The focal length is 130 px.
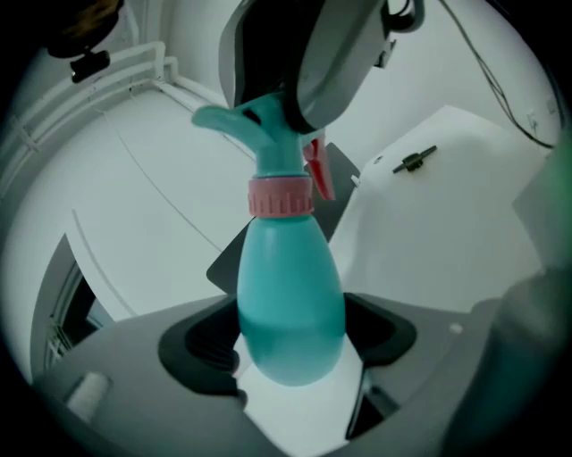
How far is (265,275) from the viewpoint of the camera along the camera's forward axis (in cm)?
8.0

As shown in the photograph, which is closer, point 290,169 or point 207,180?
point 290,169

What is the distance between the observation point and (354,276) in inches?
10.56

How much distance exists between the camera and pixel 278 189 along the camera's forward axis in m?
0.077

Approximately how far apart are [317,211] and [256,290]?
0.410m

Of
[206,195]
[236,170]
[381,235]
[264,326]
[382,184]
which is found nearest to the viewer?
[264,326]

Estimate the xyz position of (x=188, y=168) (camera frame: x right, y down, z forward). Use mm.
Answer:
(-510, -308, 567)

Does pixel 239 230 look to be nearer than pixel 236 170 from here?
Yes

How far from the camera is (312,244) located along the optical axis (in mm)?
86

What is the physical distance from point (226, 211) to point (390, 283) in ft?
2.095

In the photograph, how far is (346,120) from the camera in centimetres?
62.0

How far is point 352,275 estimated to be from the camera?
276mm

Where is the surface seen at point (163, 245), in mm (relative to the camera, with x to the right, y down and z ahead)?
(-509, 70, 434)

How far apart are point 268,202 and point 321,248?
46mm

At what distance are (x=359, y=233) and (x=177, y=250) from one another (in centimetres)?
66.7

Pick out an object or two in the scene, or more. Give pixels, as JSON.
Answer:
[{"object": "pink trigger", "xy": [319, 174]}]

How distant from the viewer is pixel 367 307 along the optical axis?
0.073 metres

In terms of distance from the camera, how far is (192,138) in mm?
619
